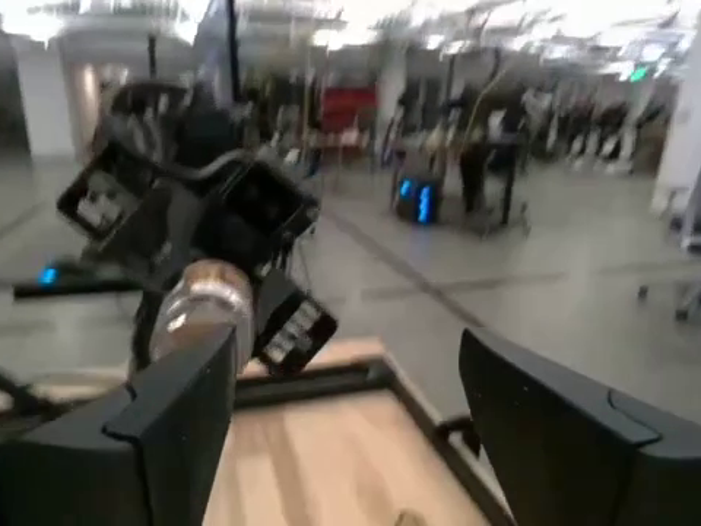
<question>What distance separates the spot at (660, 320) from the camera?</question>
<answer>Looks like 131 in.</answer>
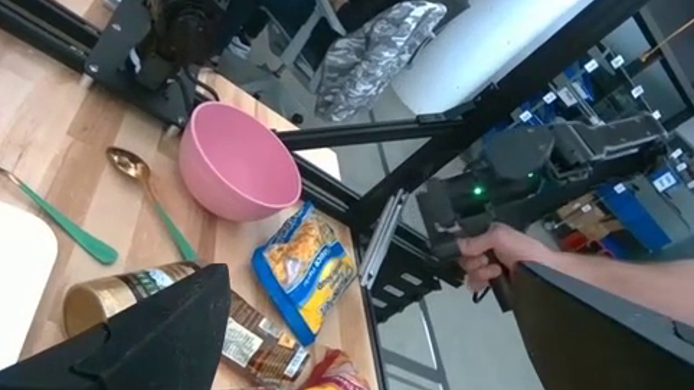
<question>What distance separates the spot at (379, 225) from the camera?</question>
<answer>Looks like 28 in.</answer>
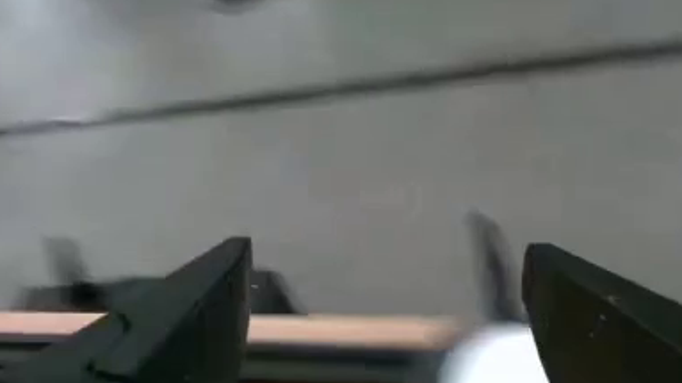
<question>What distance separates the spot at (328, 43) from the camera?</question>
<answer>Looks like 90 in.</answer>
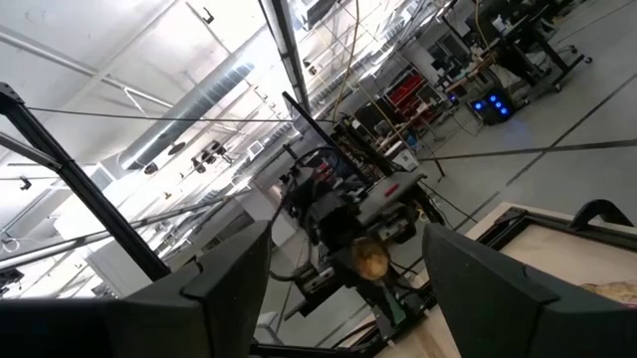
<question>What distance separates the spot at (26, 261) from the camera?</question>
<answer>Looks like 113 in.</answer>
